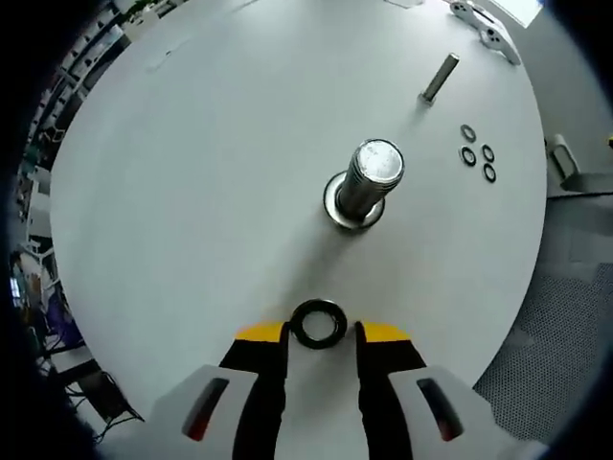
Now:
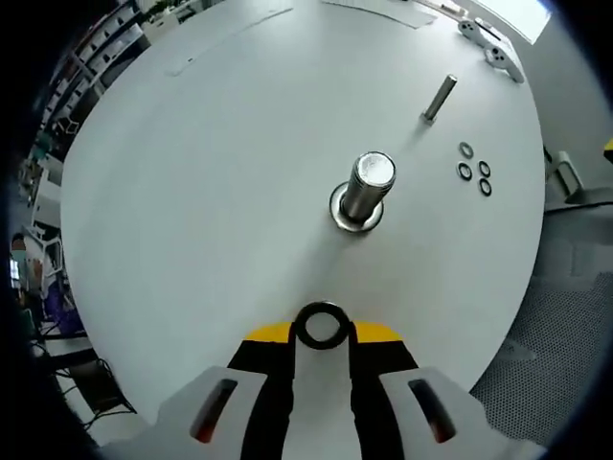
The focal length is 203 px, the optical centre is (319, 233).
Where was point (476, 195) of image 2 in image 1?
[480, 182]
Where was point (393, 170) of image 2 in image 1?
[401, 162]
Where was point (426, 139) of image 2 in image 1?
[426, 120]
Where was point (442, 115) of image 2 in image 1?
[441, 95]
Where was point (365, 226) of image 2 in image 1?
[365, 222]
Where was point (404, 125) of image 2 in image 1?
[402, 105]
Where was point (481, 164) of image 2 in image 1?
[484, 148]
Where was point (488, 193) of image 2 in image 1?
[492, 179]
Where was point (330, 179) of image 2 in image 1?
[323, 168]
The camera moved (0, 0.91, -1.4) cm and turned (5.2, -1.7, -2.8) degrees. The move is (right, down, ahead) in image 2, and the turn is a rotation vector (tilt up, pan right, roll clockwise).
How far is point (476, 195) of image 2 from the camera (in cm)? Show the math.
Same point in image 1: (480, 182)
Lens distortion: too large to triangulate
Depth ≈ 14.6 cm
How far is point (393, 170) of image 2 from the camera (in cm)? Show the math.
Same point in image 1: (401, 162)
Lens distortion: too large to triangulate
Depth ≈ 8.0 cm
